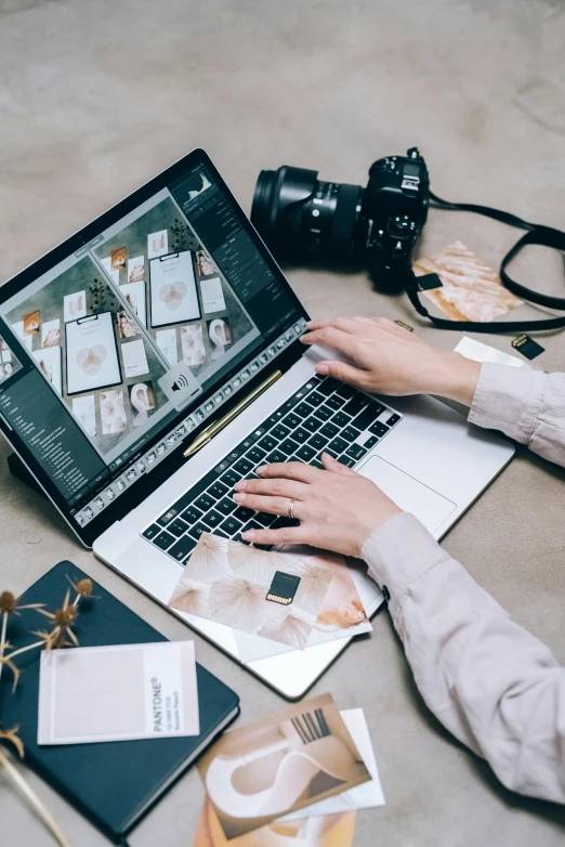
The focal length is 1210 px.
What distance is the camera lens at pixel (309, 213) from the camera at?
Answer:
126.8 cm
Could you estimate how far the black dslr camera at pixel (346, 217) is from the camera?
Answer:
126.9 cm
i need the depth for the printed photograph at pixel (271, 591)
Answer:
102.7 cm
